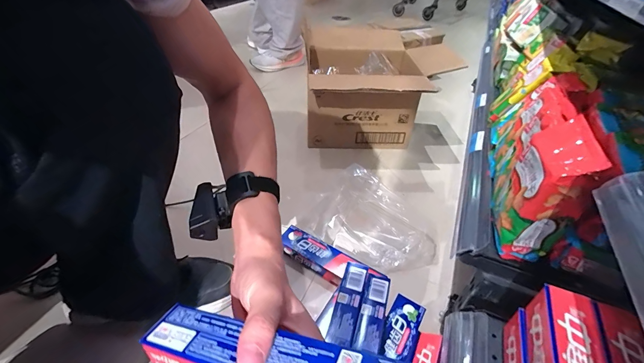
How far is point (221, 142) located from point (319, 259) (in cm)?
30.2

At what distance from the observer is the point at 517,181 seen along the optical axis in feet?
1.18

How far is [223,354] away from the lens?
21.1 cm

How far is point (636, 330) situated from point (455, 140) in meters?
0.79

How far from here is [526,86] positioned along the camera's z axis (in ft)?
1.88

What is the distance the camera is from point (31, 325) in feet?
1.64

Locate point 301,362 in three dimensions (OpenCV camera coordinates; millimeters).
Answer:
(-13, 117, 195)

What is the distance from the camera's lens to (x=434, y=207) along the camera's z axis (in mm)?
750

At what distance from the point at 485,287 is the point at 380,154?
0.59 metres

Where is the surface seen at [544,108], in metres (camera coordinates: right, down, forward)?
(0.304, -0.100, 0.409)

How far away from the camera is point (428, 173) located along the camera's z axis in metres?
0.86

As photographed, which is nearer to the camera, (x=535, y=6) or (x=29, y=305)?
(x=29, y=305)

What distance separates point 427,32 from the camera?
1242 mm

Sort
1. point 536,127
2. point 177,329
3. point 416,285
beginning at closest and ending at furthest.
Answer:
point 177,329
point 536,127
point 416,285

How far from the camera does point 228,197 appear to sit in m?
0.35

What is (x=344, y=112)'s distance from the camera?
0.85m

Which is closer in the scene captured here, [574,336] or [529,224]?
[574,336]

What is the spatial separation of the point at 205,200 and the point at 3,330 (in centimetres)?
46.8

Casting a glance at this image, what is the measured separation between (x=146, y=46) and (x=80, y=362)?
0.50m

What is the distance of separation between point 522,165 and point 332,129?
0.58m

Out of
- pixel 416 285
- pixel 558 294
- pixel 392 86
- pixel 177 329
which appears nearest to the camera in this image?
pixel 177 329

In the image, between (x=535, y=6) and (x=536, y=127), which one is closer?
(x=536, y=127)

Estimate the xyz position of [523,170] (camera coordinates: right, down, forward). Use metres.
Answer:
(0.239, -0.013, 0.356)
